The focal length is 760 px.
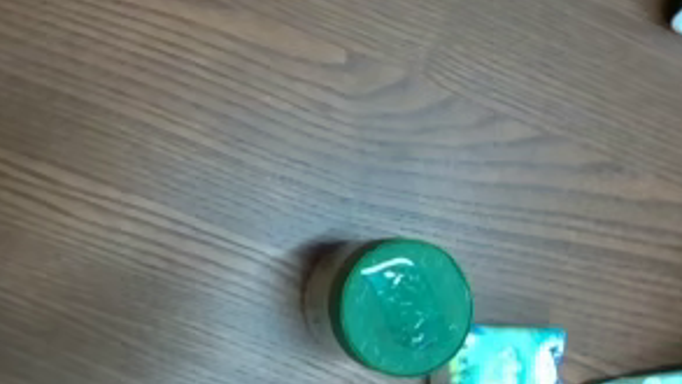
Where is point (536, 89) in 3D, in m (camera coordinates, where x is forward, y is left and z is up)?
(0.477, -0.117, 0.061)

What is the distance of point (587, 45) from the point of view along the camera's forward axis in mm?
488

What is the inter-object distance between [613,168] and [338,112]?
176 millimetres

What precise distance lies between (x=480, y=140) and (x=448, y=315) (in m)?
0.142

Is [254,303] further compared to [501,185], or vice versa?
[501,185]

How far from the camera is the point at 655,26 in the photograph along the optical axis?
1.643 ft

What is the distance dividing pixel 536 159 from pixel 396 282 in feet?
0.532

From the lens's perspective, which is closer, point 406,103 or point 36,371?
point 36,371

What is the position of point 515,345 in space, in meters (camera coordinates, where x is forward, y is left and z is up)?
(0.427, -0.096, -0.086)

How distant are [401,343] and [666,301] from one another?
8.59 inches

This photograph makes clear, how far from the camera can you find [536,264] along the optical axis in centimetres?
46.6

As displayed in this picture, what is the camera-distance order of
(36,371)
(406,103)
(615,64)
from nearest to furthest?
1. (36,371)
2. (406,103)
3. (615,64)

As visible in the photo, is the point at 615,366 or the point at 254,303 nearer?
the point at 254,303

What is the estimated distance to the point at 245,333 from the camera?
1.373 ft

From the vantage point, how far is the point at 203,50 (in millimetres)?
429

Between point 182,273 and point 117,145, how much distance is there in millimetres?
79

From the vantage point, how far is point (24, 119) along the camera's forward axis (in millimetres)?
401

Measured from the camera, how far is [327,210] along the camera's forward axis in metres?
0.437

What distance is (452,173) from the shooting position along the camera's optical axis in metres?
0.459

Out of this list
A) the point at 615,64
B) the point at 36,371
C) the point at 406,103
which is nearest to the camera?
the point at 36,371

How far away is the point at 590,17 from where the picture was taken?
49.0cm

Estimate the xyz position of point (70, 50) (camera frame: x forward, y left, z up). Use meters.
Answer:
(0.411, 0.149, 0.078)

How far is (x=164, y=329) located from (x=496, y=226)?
0.672 ft
